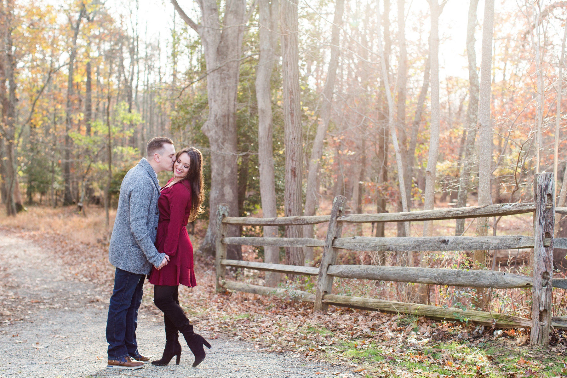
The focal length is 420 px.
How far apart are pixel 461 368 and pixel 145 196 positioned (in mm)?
2998

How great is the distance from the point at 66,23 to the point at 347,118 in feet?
52.5

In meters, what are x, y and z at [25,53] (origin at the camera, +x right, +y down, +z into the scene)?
(-11.99, -6.31, 19.58)

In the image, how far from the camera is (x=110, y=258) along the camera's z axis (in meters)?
3.78

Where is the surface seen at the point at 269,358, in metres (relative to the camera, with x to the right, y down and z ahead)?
(-0.14, 1.68, 4.18)

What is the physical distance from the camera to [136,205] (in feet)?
11.8

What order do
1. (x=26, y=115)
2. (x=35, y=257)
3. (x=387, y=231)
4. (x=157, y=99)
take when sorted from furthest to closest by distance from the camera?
(x=26, y=115), (x=387, y=231), (x=157, y=99), (x=35, y=257)

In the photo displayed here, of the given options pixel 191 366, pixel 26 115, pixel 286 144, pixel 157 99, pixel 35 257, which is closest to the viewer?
pixel 191 366

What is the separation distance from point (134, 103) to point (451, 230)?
29.5m

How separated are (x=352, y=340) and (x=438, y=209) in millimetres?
1644

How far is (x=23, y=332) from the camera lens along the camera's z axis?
536 cm

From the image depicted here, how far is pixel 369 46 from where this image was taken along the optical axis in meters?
15.6

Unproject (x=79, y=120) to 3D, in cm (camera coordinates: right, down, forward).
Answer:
(-1263, -421, 2608)

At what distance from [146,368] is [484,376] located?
285 centimetres

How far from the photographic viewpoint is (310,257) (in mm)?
12164

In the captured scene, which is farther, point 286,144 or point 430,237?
point 286,144

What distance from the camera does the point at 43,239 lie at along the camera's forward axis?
1578 centimetres

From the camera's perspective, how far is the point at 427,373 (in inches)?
134

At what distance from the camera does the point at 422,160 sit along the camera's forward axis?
1783cm

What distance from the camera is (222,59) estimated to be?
1202 cm

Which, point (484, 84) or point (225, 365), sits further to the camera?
point (484, 84)

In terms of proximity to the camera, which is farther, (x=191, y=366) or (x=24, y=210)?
(x=24, y=210)

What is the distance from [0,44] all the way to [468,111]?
67.0 ft
